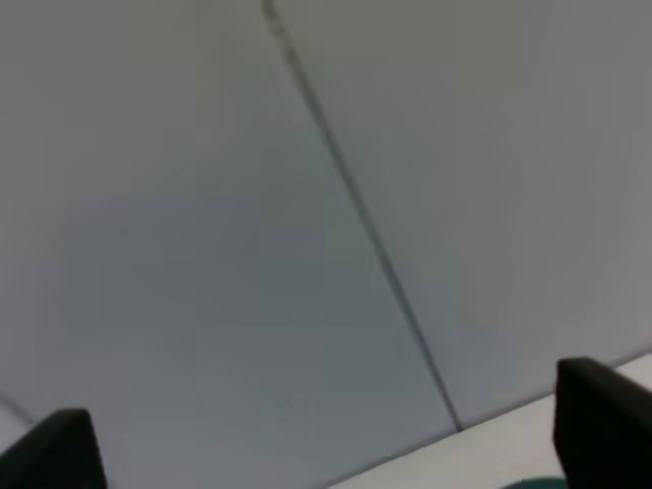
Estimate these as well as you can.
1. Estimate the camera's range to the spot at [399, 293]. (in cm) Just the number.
65.6
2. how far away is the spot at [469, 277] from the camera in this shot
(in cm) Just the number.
66.1
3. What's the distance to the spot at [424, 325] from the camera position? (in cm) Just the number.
69.2
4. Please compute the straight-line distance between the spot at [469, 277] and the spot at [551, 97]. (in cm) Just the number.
20.4
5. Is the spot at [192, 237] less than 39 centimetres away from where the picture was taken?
Nope.
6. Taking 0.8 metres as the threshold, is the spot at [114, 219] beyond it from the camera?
Nope.
